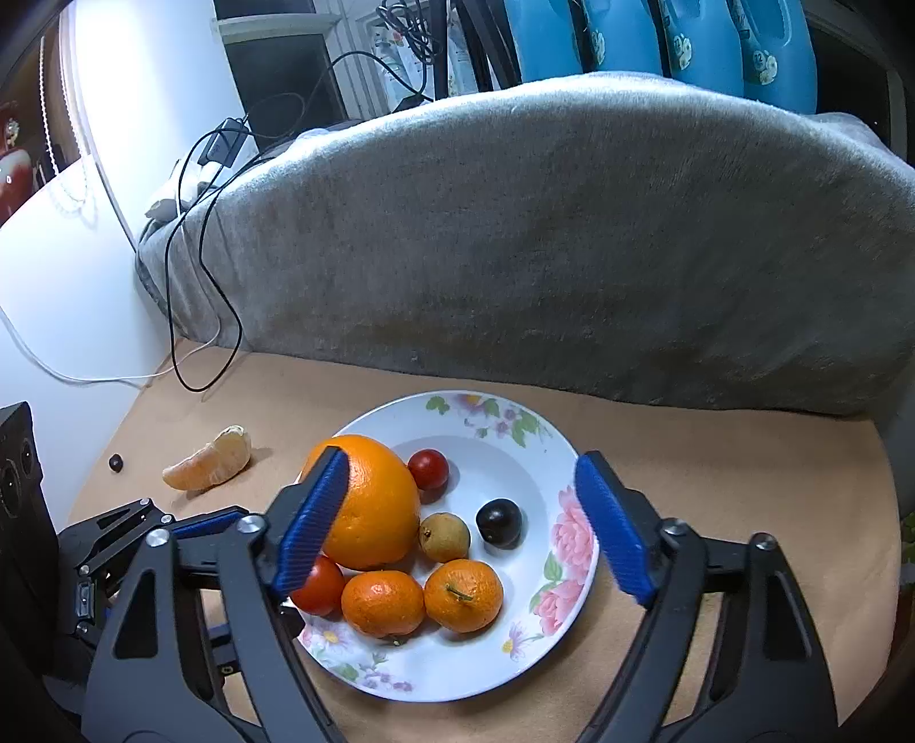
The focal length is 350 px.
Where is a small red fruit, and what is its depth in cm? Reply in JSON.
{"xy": [427, 465], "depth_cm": 19.3}
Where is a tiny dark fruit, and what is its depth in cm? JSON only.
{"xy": [500, 519], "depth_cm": 15.6}
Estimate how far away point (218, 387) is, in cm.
34.2
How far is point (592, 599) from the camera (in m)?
0.134
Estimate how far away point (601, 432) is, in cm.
20.7
